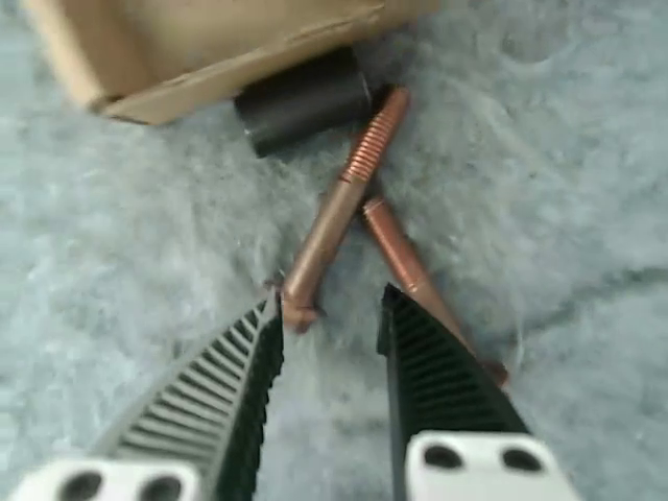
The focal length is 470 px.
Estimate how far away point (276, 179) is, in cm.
13.9
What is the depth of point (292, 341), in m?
0.14
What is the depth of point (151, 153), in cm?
13.8
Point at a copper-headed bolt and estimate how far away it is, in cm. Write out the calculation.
Location: (339, 206)
Edge pixels: (289, 324), (390, 93)
Size in the image = √((390 − 289)² + (324 − 93)²) = 252 px
True size ≈ 7.2 cm
Distance = focal length × true size / size in the image = 470 × 7.2 / 252 = 13.4 cm
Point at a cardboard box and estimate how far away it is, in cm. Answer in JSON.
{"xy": [144, 62], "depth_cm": 12.8}
